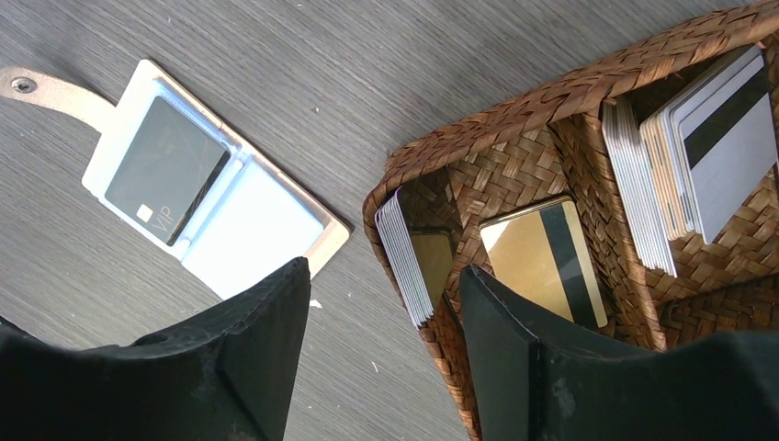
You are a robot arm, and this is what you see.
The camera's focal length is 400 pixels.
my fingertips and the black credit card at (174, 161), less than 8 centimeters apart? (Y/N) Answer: N
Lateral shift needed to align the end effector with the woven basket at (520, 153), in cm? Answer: About 7.4 centimeters to the right, I think.
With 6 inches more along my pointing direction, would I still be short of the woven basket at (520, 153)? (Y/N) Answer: N
